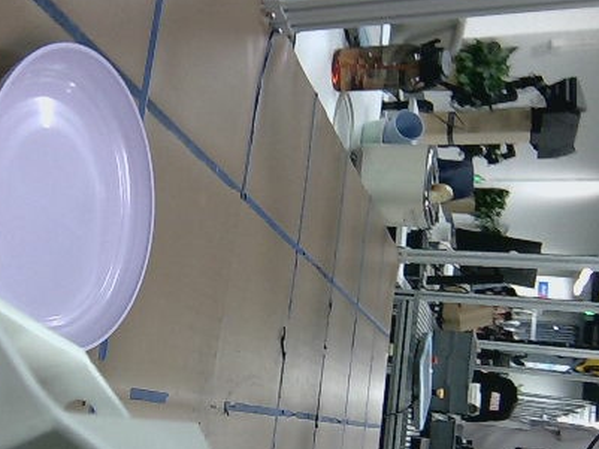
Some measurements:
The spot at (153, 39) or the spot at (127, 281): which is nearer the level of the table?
spot at (153, 39)
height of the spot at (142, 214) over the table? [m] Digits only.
0.021
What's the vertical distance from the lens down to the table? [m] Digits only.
0.289
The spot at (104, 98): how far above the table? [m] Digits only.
0.017
